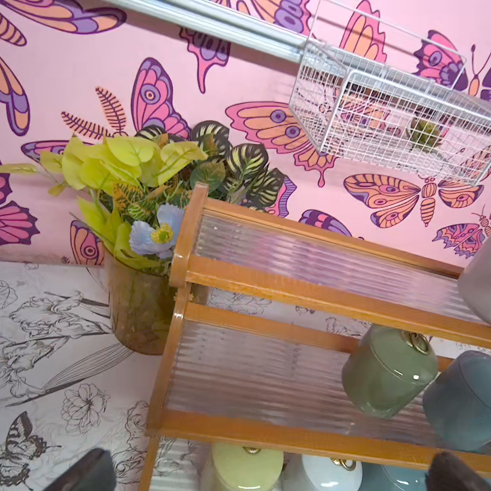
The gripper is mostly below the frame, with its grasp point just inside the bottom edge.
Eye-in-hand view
Q: What advance is still needed to bring the fingertips level with the yellow-green canister located at (241, 470)? Measure in centimetres. Use a full sentence.
A: Along the gripper's pointing direction, the yellow-green canister located at (241, 470) lies ahead of the fingertips by 14.9 cm.
Q: To aim at the yellow-green canister located at (241, 470), where should the TCP go, across and up or down? Measure in centimetres. Use a full sentence.
A: To face the yellow-green canister located at (241, 470) head-on, the hand should translate 3.2 cm to the left and 21.4 cm down.
Q: distance from camera to the green canister located at (390, 369)? Measure in centimetres. Use a full sentence.
A: Measured from the camera, the green canister located at (390, 369) is 30.8 cm away.
Q: lateral delta fingertips to the green canister located at (390, 369)
Measure in centimetres. Use a full sentence.
A: Centering the tool tip on the green canister located at (390, 369) calls for a sideways translation of 11.1 cm to the right.
